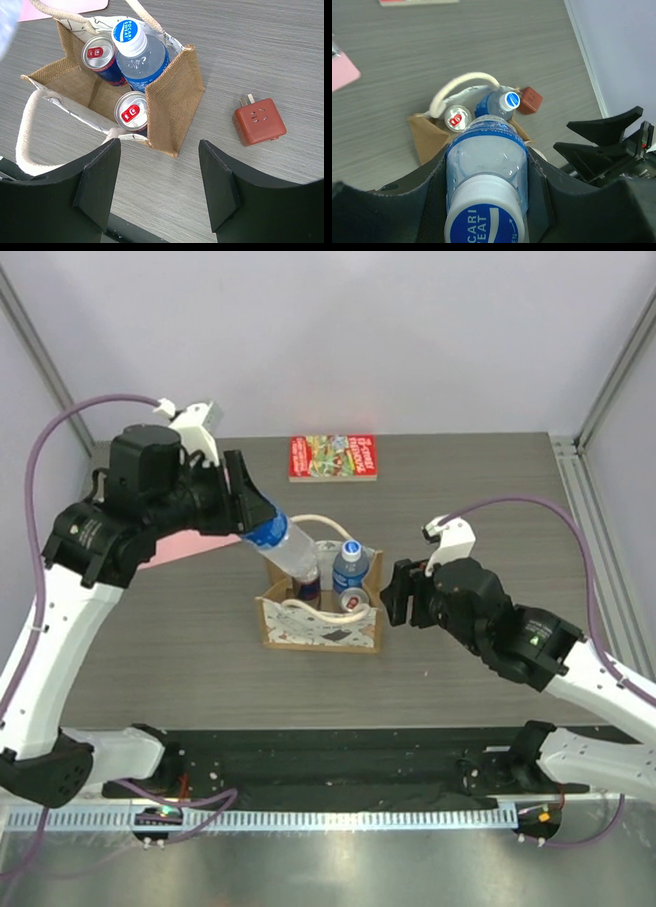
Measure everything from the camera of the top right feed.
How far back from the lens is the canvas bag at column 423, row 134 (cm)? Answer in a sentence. The canvas bag at column 423, row 134 lies at roughly 40.6 centimeters from the camera.
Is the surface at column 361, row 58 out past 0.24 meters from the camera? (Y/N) Y
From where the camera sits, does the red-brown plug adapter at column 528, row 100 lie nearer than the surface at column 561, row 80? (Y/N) Y
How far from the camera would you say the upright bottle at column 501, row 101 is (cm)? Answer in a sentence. Measured from the camera, the upright bottle at column 501, row 101 is 34.6 centimeters away.
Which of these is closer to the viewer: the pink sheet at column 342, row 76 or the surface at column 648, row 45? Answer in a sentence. In the comparison between the pink sheet at column 342, row 76 and the surface at column 648, row 45, the closer to the camera is the pink sheet at column 342, row 76.
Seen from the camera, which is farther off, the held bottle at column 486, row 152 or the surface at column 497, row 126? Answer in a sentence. Between the surface at column 497, row 126 and the held bottle at column 486, row 152, the one that lies farther from the camera is the surface at column 497, row 126.
